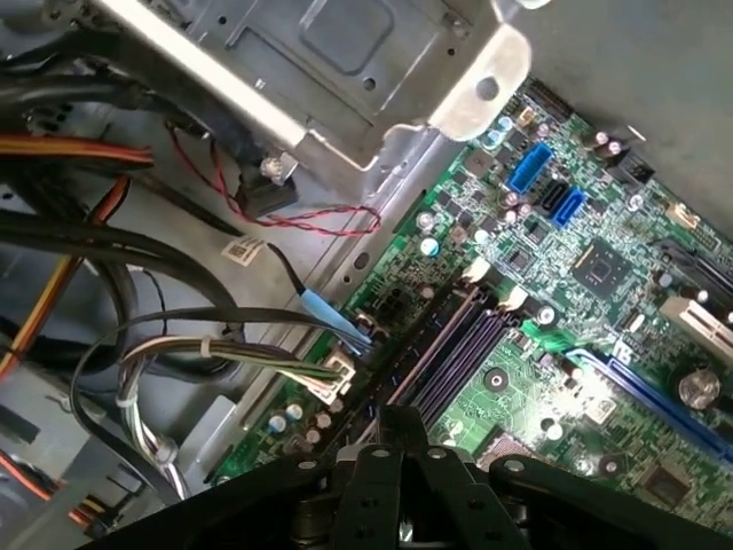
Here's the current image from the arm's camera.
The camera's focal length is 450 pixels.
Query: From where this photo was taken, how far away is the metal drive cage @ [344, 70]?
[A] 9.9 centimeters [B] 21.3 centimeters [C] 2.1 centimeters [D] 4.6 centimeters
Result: [B]
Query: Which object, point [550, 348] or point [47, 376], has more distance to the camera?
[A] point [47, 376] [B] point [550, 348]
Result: [B]
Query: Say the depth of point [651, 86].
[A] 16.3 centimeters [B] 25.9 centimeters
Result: [A]
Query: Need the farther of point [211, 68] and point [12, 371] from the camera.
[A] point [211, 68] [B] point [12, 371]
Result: [B]
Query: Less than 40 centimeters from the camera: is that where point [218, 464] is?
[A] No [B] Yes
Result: [B]
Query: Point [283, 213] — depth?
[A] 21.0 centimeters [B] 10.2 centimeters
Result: [A]
